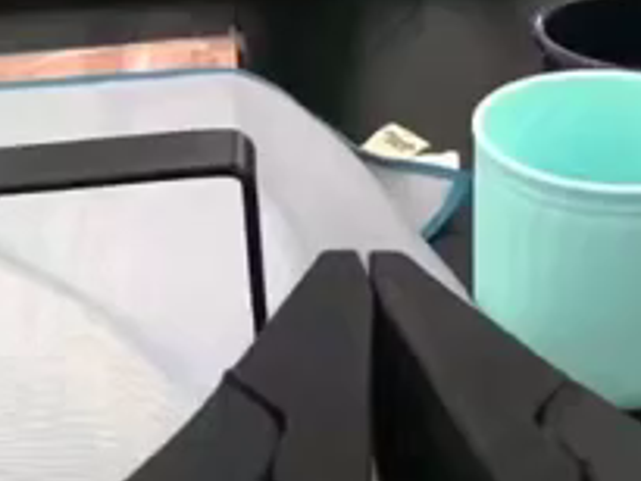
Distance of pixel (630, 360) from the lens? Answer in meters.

Looks like 0.318 m.

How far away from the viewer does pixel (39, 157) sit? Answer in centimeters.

About 12.1 cm.

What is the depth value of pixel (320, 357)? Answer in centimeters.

Pixel (320, 357) sits about 7.9 cm away.

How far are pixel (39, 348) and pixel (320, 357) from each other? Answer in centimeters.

Looks like 25.6 cm.

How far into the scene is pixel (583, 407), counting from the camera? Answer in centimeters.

I'd say 7.2 cm.

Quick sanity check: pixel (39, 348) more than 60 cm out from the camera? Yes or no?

No

